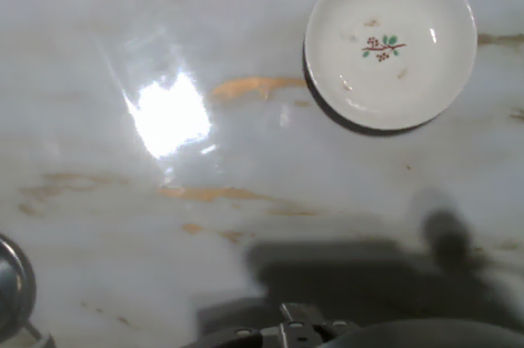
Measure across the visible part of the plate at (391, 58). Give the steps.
Physical size ≈ 10.1 cm
Edges: (304, 67), (472, 67)
Size in the image = 472 - 304 = 168 px
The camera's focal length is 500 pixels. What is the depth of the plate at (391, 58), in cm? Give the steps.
Depth = focal length * physical size / size in the image = 500 * 10.1 / 168 = 30.1 cm
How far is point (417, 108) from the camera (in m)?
0.313
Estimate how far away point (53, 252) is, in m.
0.330
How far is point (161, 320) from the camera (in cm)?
33.2
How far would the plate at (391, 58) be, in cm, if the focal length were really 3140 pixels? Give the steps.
Depth = focal length * physical size / size in the image = 3140 * 10.1 / 168 = 188.8 cm
